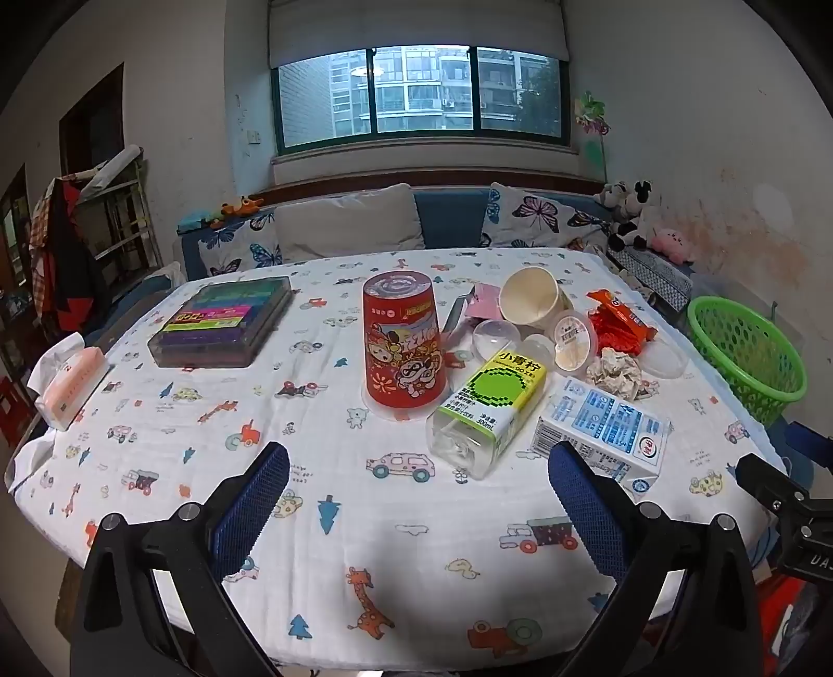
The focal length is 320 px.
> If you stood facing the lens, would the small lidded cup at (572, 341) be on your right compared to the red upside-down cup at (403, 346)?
No.
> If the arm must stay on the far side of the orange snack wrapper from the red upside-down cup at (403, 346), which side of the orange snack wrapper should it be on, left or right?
Right.
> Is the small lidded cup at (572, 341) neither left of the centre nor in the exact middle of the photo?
Yes.
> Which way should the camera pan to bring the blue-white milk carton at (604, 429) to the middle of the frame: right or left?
Right.
